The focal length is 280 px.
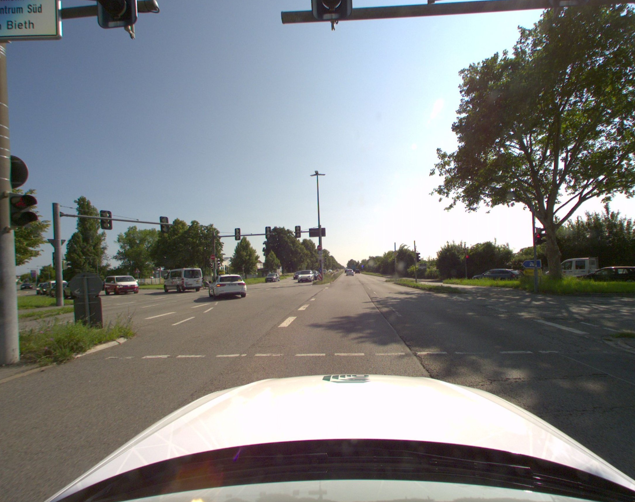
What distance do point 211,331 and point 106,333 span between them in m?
2.10

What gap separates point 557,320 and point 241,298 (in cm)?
1532

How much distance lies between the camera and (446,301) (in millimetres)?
11410

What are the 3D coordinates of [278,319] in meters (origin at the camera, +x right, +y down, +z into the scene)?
(-1.15, 2.06, 8.68)

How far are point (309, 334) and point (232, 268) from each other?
68557 mm

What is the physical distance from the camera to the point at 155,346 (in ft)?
20.0

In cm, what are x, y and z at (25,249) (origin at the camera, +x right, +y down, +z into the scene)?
(-1844, -2, 1975)

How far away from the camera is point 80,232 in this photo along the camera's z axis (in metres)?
83.9

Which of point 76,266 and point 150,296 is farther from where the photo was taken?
point 76,266

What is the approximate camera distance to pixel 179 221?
69.0 m

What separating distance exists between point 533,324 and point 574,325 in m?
0.87

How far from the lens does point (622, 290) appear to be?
1074 centimetres

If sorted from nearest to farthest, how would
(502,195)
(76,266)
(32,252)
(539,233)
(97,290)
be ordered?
(97,290) < (539,233) < (502,195) < (32,252) < (76,266)

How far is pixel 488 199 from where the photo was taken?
71.3 feet

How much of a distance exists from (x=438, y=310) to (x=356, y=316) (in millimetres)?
2893

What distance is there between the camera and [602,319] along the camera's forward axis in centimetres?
671

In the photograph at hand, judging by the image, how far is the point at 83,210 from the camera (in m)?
84.4

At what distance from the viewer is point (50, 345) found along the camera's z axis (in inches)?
219

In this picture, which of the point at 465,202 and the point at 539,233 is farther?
the point at 465,202

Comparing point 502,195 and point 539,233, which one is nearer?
point 539,233

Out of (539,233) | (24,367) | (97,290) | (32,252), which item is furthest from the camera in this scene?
(32,252)

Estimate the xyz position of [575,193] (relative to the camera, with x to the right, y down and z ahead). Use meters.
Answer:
(16.25, -3.61, 16.64)

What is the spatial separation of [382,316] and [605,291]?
35.0 ft
